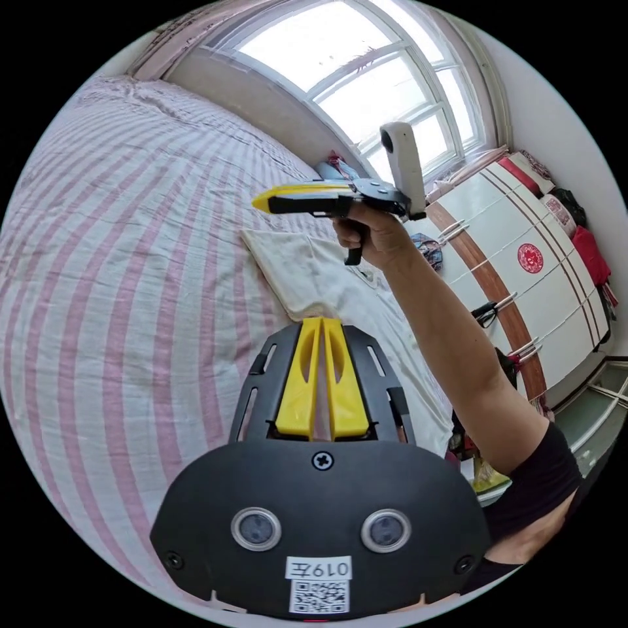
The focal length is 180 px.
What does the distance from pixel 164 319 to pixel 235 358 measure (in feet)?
0.21

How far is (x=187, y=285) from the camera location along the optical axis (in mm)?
134

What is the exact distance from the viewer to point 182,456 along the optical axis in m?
0.08

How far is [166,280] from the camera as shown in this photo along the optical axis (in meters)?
0.12

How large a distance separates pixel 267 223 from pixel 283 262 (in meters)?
0.10

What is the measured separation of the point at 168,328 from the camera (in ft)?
0.35

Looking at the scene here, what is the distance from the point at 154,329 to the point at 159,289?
0.03 metres

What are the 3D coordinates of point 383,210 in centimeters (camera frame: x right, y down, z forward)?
(7.1, -11.5, 17.1)

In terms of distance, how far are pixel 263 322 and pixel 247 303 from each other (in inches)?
0.98

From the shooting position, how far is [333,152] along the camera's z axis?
1179 mm

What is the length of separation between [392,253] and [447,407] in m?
0.77

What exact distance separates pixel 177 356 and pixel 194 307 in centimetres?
4.5

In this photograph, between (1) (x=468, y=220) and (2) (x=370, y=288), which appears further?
(1) (x=468, y=220)

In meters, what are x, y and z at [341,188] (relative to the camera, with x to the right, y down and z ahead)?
(0.026, -0.141, 0.170)

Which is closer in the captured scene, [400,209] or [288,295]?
[400,209]

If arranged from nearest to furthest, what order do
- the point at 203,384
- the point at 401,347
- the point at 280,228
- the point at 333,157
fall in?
the point at 203,384 < the point at 280,228 < the point at 401,347 < the point at 333,157

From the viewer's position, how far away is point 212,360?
0.414 ft

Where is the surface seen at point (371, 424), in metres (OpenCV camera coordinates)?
(0.021, 0.041, 0.062)

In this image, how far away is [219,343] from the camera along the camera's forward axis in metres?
0.14

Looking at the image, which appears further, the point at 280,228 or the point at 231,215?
the point at 280,228

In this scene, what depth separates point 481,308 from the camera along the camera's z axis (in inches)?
48.37

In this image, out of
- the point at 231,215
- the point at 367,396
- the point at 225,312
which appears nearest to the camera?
the point at 367,396

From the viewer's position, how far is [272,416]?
0.06 metres
